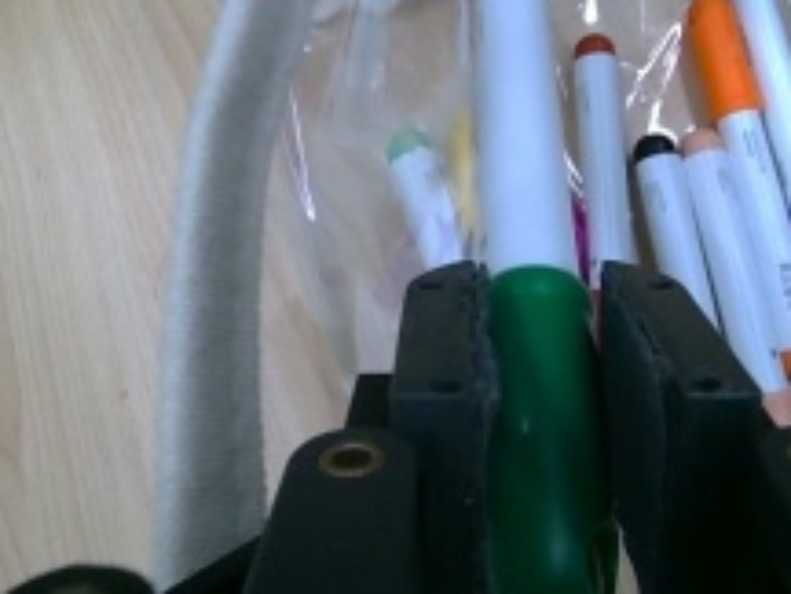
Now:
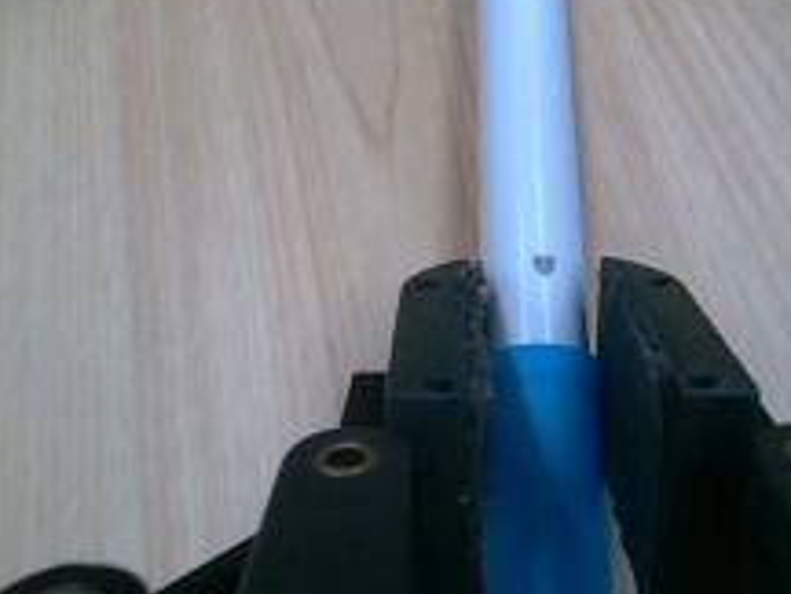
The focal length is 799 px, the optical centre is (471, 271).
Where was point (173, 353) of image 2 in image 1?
out of view
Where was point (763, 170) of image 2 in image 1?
[102, 64]
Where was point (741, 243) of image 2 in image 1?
[87, 100]
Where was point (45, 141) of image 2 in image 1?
out of view
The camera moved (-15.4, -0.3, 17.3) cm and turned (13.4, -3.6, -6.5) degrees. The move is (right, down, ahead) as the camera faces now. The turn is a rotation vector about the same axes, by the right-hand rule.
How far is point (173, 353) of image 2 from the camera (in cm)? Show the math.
In image 1: out of view, so can't triangulate
Estimated depth ≈ 11.5 cm
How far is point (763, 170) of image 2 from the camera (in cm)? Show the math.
In image 1: (102, 64)
Lens distortion: small
Without the rotation = (102, 64) rotated by (-13.4, 3.6, 6.5) degrees = (187, 223)
Shift in x = 187 - 763 = -576 px
Pixels from centre = 187 - 471 = -284 px
Depth = (focal length * move right - pixels from centre * move ahead) / shift = (799 * (-15.4) - (-284) * 17.3) / (-576) = (-12304.6 - (-4913.2)) / (-576) = -7391.4 / (-576) = 12.8 cm
